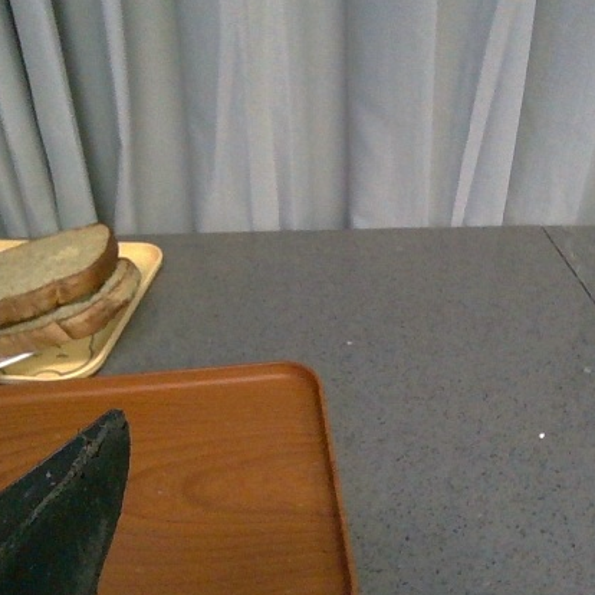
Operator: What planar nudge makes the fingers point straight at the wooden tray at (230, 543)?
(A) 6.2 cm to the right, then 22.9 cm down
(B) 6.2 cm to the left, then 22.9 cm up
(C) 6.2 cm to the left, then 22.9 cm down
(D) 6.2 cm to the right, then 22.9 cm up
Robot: C
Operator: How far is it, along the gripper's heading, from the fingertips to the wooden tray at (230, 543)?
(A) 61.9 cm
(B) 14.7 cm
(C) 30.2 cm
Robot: B
